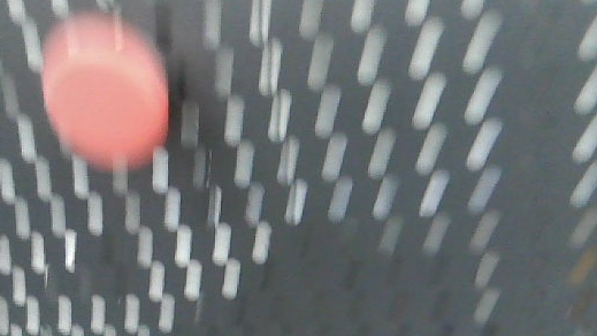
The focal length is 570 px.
Tell me how far into the scene the red button sits, measured from the camera. The depth is 6.7 inches.
longest dimension the red button around 2.1 inches
